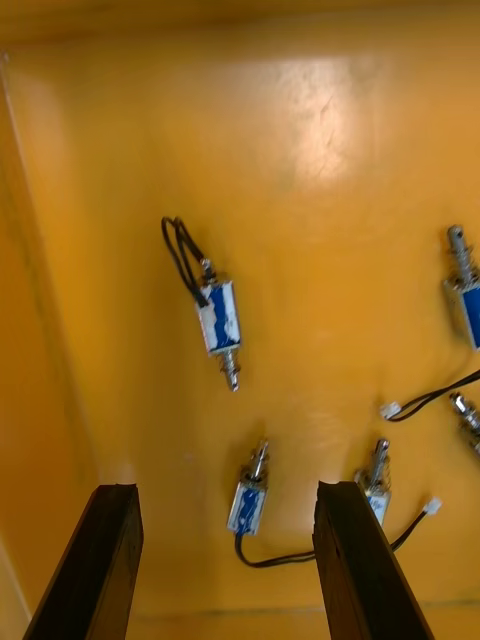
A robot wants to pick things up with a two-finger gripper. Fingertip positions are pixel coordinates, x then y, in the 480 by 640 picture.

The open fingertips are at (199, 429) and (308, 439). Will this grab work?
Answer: No

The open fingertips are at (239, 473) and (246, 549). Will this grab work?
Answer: No

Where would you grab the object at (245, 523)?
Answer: [[208, 495], [283, 505]]

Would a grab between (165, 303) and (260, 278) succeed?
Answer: Yes

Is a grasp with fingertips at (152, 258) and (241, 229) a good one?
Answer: No

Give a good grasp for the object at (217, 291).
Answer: [[179, 333], [267, 300]]

